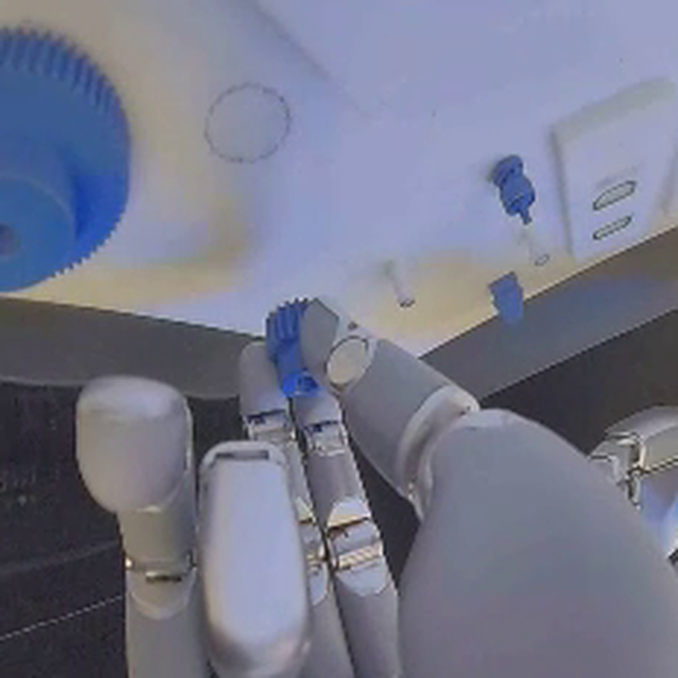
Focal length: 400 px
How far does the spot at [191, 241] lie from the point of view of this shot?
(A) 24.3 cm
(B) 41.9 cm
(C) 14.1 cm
(C) 14.1 cm
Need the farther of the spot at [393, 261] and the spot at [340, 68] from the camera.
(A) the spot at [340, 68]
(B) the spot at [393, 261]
(B) the spot at [393, 261]
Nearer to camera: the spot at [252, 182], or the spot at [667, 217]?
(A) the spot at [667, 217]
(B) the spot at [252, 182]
(B) the spot at [252, 182]
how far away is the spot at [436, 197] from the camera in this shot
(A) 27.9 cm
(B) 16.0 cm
(B) 16.0 cm
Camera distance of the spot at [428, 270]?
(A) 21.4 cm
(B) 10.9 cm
(A) 21.4 cm
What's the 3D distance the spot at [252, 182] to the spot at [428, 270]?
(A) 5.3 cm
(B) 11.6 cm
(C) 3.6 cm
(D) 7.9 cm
(B) 11.6 cm
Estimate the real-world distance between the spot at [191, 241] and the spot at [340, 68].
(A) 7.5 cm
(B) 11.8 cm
(A) 7.5 cm
